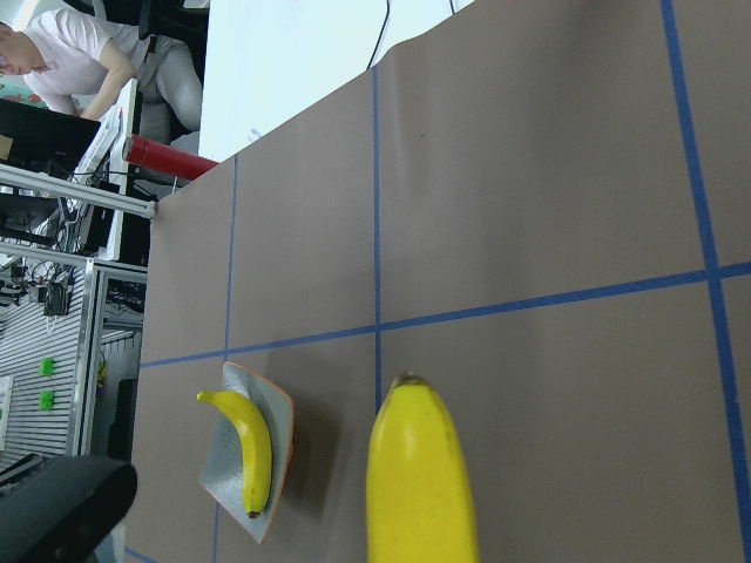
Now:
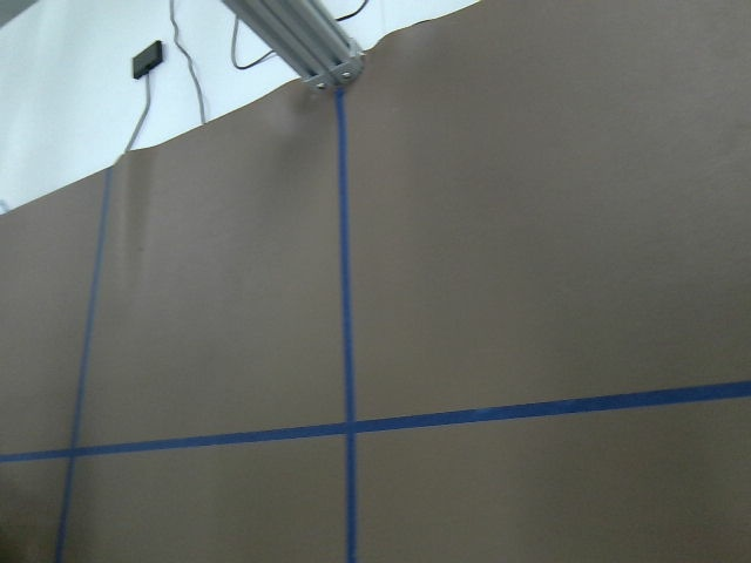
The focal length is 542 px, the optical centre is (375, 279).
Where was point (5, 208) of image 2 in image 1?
[258, 134]
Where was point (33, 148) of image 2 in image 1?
[275, 76]
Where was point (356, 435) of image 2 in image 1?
[720, 281]
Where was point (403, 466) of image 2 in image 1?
out of view
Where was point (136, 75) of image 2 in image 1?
out of view
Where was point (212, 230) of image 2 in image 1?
[505, 101]
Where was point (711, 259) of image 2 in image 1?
out of view
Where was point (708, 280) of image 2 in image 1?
out of view
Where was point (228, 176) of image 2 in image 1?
[516, 43]
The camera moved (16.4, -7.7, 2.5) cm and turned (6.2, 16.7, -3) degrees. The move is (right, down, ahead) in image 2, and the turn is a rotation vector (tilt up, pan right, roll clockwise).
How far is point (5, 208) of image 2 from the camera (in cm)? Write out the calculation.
In image 1: (258, 134)
Lens distortion: small
Without the rotation = (258, 134) rotated by (-6.2, -16.7, 3) degrees = (89, 172)
Parallax in x = 89 − 5 = 84 px
Pixels from centre = 89 − 375 = -286 px
Depth = (focal length × move right − pixels from centre × move ahead) / parallax = (542 × 16.4 − (-286) × 2.5) / 84 = (8888.8 − (-715)) / 84 = 9603.8 / 84 = 114.3 cm
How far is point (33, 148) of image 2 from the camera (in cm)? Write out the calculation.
In image 1: (275, 76)
Lens distortion: small
Without the rotation = (275, 76) rotated by (-6.2, -16.7, 3) degrees = (115, 115)
Parallax in x = 115 − 33 = 82 px
Pixels from centre = 115 − 375 = -260 px
Depth = (focal length × move right − pixels from centre × move ahead) / parallax = (542 × 16.4 − (-260) × 2.5) / 82 = (8888.8 − (-650)) / 82 = 9538.8 / 82 = 116.3 cm
